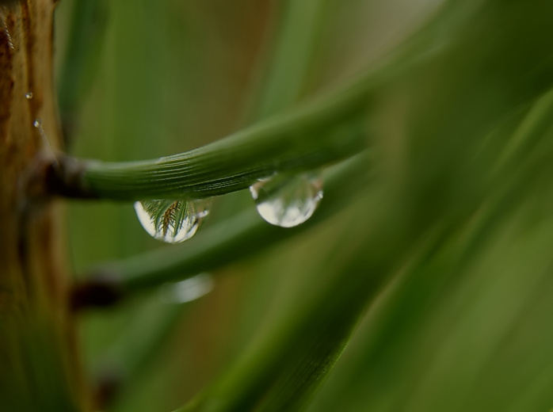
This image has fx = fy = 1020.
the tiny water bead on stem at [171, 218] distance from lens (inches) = 1.3
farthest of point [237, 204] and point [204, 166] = point [237, 204]
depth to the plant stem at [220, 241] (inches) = 1.4
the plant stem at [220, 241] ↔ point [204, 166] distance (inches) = 0.3
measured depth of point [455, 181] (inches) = 0.9
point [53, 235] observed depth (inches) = 1.5
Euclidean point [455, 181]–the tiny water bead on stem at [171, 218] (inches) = 0.5
